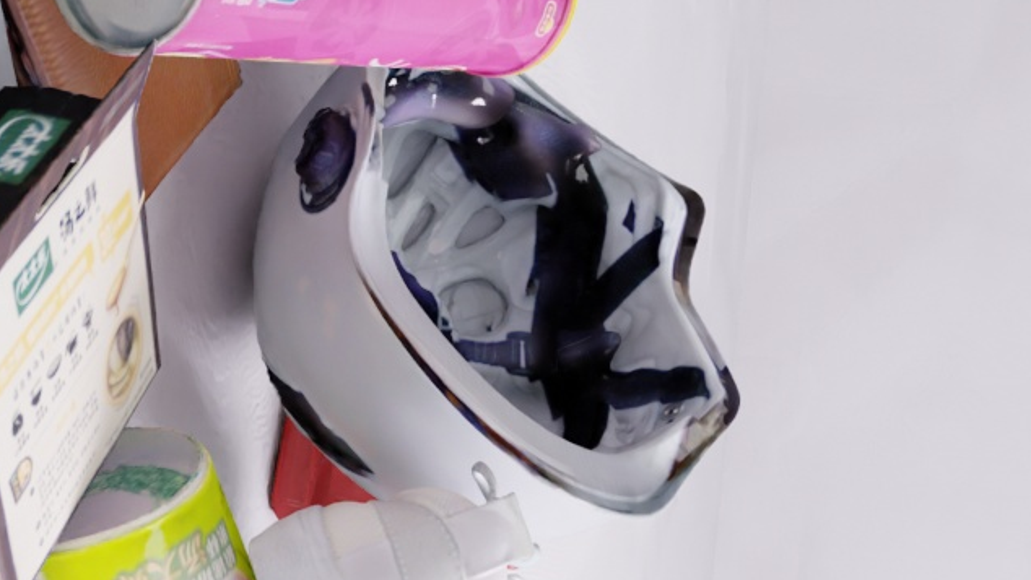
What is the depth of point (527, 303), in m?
0.588
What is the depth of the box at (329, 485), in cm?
78.3
